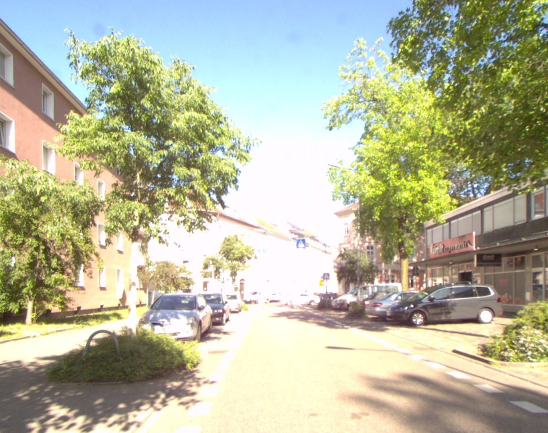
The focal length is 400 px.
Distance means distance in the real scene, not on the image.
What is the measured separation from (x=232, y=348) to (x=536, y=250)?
52.8ft

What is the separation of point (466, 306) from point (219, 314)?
1040cm

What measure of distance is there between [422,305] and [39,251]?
47.9 ft

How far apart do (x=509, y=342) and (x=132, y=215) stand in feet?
28.4

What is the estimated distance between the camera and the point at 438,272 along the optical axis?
32601 millimetres

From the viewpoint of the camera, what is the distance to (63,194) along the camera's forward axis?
24.9 feet

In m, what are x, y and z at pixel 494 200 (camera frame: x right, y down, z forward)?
(13.38, -0.82, 25.31)

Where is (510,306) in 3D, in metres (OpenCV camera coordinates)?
(13.54, 5.22, 22.68)

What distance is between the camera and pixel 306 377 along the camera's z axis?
7.26 meters

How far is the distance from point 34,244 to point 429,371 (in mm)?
12692

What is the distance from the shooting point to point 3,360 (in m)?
9.00

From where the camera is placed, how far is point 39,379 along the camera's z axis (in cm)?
713

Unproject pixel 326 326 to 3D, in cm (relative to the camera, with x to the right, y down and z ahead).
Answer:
(229, 479, 1696)

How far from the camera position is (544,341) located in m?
8.14

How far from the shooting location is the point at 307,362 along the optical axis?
28.1 feet

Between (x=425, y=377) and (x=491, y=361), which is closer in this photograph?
(x=425, y=377)

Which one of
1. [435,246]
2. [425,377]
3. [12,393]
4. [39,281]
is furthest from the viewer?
[435,246]

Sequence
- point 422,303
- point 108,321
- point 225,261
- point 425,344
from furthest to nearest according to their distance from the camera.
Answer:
point 225,261 > point 108,321 > point 422,303 > point 425,344

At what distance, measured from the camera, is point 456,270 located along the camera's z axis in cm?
2972

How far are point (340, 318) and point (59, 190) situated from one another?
1744cm

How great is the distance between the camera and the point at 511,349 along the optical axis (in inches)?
337

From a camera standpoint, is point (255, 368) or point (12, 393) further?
point (255, 368)

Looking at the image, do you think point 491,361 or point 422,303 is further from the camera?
point 422,303
